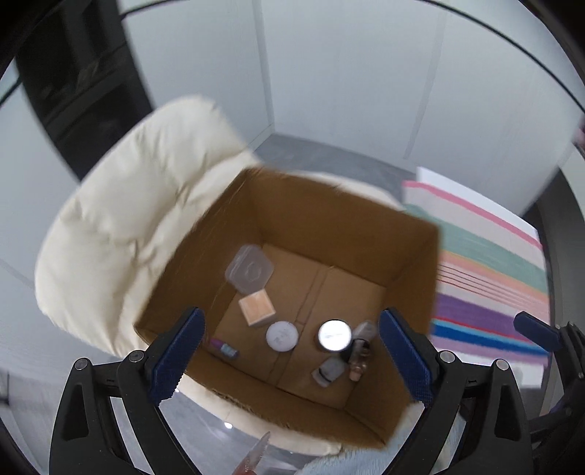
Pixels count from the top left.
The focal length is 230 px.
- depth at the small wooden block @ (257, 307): 381 millimeters
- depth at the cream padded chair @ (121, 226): 300 millimeters
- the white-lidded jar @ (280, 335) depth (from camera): 380 millimeters
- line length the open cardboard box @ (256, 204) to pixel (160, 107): 664 millimeters
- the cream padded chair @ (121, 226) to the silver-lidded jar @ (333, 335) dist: 399 millimeters
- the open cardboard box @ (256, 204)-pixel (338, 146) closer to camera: the open cardboard box @ (256, 204)
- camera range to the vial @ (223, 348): 366 millimeters
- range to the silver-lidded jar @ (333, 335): 337 millimeters
